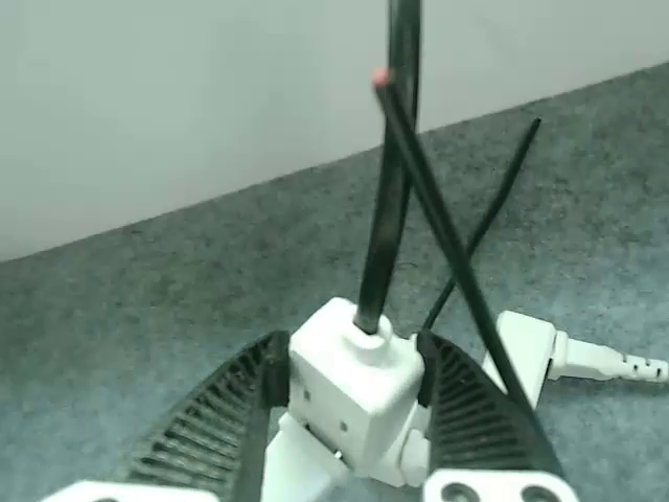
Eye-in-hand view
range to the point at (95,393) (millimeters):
257
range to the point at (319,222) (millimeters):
255
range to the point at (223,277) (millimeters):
262
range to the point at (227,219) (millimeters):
280
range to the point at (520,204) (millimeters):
221
